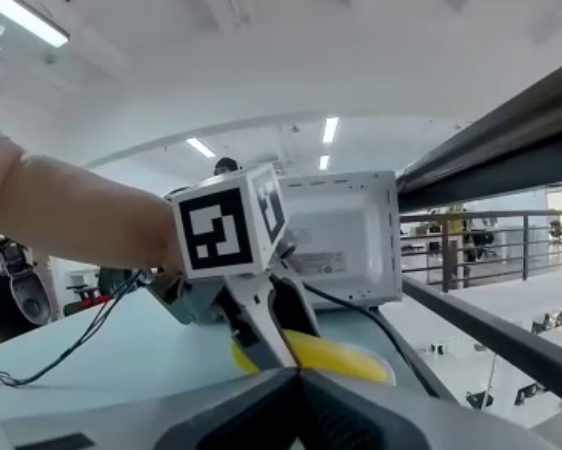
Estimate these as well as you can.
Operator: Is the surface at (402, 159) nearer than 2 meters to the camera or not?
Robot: No.
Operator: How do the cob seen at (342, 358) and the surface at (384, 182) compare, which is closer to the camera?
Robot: The cob seen at (342, 358) is closer to the camera.
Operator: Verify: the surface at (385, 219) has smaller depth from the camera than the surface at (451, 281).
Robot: Yes.
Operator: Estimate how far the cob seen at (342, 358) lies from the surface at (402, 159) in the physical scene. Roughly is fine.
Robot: Estimated: 5.6 meters.
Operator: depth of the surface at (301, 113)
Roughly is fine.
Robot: Depth: 2.2 meters.
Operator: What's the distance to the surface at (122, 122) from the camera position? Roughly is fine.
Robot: I'd say 2.4 meters.
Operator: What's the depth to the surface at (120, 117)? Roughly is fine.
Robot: It's about 2.4 meters away.
